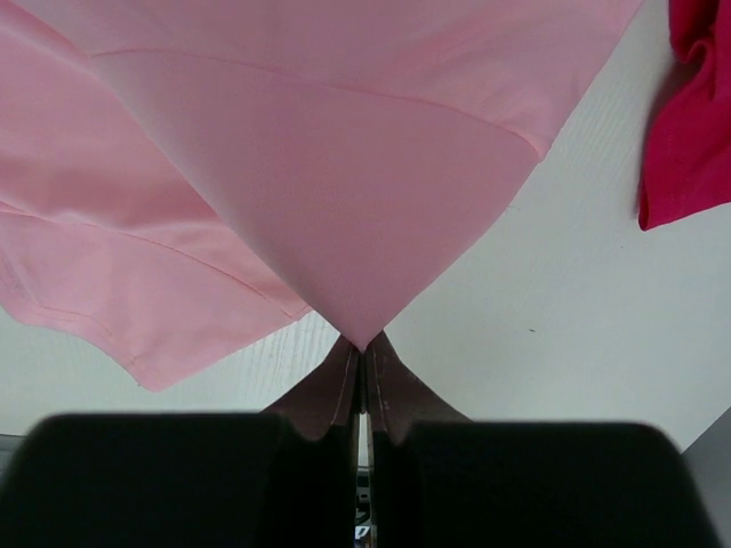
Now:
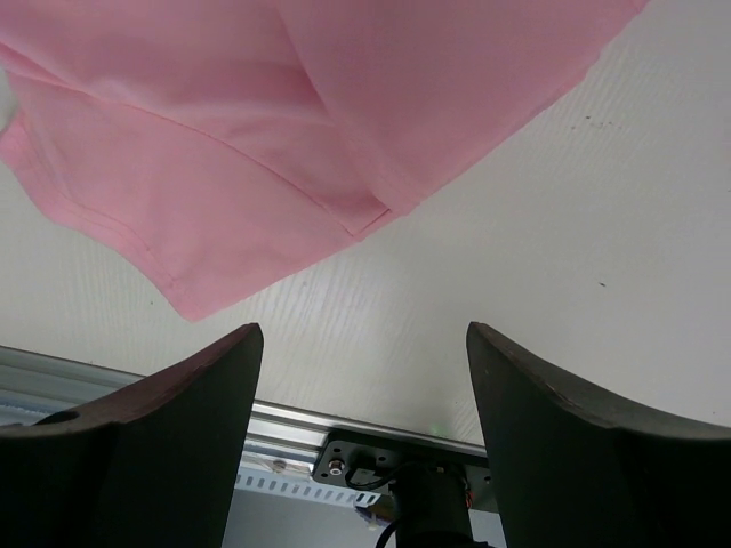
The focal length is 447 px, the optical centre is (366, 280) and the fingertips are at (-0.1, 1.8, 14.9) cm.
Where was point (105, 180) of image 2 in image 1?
[68, 285]
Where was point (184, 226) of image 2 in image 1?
[143, 315]
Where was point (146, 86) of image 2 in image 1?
[98, 212]
